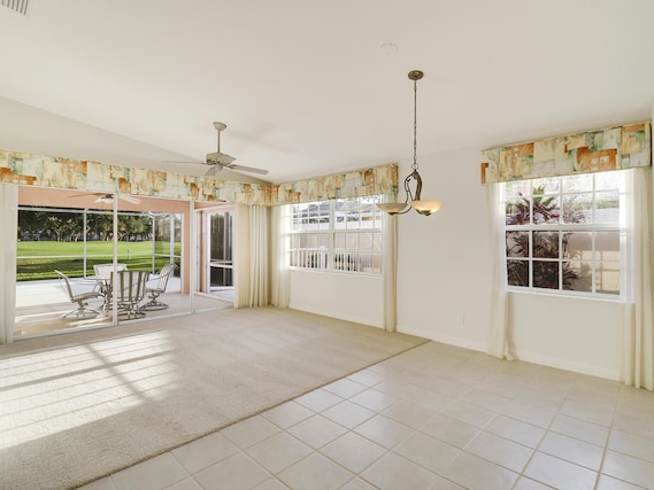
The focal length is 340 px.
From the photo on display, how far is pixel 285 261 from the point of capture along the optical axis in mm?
6713

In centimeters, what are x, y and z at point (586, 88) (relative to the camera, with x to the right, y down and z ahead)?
(210, -127, 278)

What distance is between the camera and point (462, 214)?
14.0 ft

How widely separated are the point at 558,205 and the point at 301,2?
3.29 metres

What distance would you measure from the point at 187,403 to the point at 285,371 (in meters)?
0.99

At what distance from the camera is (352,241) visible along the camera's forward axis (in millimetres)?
5712

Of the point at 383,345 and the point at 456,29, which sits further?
the point at 383,345

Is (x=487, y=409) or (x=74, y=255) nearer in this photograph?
(x=487, y=409)

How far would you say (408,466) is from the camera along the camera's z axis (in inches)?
80.8

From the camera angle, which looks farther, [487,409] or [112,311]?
[112,311]

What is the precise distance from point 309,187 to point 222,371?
350 centimetres

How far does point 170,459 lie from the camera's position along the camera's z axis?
2.10m

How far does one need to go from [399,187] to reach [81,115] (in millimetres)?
4483

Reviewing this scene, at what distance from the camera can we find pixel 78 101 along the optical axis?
422 centimetres

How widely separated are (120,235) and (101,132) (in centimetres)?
179

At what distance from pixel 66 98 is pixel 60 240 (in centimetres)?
420

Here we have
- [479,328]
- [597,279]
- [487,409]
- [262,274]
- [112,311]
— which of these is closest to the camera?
[487,409]

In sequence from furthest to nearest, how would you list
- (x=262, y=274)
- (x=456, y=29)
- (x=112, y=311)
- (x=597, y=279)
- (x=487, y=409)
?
(x=262, y=274), (x=112, y=311), (x=597, y=279), (x=487, y=409), (x=456, y=29)

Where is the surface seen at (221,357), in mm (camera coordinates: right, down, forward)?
(-1195, 1273, 3869)

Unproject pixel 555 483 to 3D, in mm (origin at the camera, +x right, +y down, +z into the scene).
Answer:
(1266, 1324, 1899)

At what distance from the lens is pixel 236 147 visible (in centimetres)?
516

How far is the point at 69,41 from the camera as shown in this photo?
9.82 ft

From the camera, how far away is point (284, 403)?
283cm
